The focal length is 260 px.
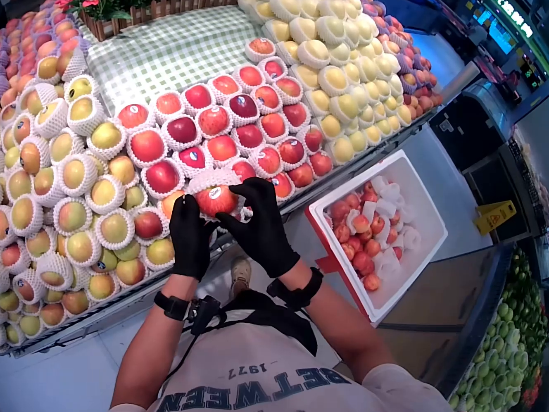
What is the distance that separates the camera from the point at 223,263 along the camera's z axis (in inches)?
56.58

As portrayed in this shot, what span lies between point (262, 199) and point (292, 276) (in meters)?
0.138

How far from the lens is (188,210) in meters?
0.407

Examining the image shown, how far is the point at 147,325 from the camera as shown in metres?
0.340

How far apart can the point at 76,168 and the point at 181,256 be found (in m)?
0.284

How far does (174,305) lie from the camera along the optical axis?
0.354m

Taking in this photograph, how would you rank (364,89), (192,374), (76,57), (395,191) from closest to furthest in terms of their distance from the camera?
(192,374) → (76,57) → (364,89) → (395,191)

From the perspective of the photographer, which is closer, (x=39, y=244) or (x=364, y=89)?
(x=39, y=244)

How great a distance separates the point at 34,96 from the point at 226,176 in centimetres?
51.5

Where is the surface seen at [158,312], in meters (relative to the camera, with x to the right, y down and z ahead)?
(-0.179, 0.172, 0.351)

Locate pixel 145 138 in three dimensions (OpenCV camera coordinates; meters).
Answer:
(-0.281, -0.152, 0.499)

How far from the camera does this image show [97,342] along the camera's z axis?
1.196 meters

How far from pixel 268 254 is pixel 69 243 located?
0.416 meters

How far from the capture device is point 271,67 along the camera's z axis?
0.691m

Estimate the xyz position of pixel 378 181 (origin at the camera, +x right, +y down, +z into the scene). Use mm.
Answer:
(477, -108, 1091)

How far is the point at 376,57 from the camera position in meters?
0.804

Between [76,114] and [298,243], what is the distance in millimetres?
813

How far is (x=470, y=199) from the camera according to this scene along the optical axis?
227.7cm

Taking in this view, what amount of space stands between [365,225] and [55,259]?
3.277 ft

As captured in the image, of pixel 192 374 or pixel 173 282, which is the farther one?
pixel 173 282

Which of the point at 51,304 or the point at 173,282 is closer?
the point at 173,282

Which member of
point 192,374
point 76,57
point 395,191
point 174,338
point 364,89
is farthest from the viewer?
point 395,191

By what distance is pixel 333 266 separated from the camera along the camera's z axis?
825 millimetres
